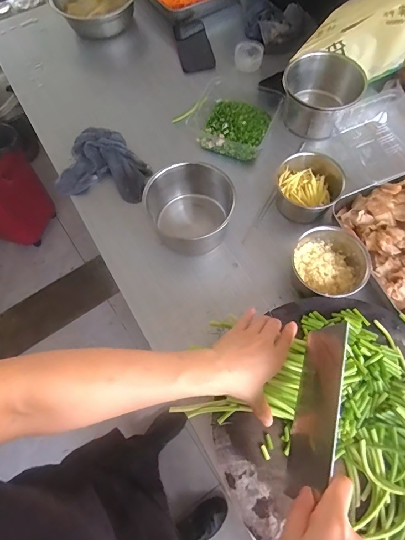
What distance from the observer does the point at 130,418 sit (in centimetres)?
125.2

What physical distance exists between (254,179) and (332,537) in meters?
0.588

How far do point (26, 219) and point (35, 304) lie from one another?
0.346 meters

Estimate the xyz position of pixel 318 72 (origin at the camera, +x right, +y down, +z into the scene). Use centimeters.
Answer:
(23.9, -40.6, 71.8)

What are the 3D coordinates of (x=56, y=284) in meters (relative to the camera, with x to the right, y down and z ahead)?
(-0.621, 0.062, 1.484)

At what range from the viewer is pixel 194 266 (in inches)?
24.93

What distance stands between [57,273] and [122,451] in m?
1.124

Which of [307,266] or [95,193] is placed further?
[95,193]

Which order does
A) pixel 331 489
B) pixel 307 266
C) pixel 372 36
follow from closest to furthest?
pixel 331 489, pixel 307 266, pixel 372 36

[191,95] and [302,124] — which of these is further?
[191,95]

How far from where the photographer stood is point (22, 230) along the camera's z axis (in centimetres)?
143.6

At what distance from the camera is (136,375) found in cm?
33.1

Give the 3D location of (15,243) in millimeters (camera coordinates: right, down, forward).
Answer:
(-795, -112, 1490)

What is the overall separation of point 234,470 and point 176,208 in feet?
1.447

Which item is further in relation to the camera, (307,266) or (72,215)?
(72,215)

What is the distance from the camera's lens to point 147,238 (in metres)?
0.655

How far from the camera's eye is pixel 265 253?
632 millimetres

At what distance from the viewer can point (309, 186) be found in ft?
2.095

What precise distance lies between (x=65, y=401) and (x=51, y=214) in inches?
52.83

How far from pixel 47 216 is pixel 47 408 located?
132.0 centimetres

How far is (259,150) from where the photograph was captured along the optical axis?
71.0 centimetres

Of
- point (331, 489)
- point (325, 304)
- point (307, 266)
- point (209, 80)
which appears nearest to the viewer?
point (331, 489)

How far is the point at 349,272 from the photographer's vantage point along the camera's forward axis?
581 mm
